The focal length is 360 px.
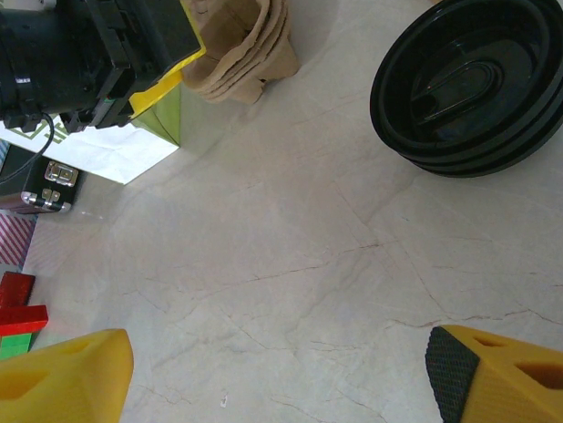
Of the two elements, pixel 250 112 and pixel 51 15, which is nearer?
pixel 51 15

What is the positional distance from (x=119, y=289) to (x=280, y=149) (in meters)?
0.241

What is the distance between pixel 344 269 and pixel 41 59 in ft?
0.692

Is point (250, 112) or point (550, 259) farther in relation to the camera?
point (250, 112)

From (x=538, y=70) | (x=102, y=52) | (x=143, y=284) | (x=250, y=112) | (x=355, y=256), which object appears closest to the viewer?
(x=538, y=70)

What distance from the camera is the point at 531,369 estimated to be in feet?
0.234

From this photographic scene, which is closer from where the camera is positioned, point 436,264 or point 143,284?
point 436,264

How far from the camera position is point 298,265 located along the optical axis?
255mm

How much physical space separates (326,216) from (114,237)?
294mm

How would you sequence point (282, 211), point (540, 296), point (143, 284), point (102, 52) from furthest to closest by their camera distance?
point (143, 284) → point (282, 211) → point (102, 52) → point (540, 296)

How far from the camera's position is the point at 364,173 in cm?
24.3

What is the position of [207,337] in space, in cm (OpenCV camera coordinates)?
(-6.0, 10.3, 28.9)

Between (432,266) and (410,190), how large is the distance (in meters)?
0.048

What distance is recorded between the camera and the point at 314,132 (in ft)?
0.921

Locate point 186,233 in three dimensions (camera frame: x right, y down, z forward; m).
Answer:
(-0.092, 0.022, 0.344)

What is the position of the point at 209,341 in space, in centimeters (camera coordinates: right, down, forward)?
(-5.8, 10.4, 28.6)

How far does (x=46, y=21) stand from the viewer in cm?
19.3

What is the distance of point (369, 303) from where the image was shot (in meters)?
0.216

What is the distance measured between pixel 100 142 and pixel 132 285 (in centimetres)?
15.2

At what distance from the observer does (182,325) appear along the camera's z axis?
311 mm

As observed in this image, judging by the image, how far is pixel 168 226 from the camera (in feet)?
1.200

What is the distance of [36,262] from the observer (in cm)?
56.3

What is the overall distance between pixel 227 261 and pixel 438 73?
0.670 feet
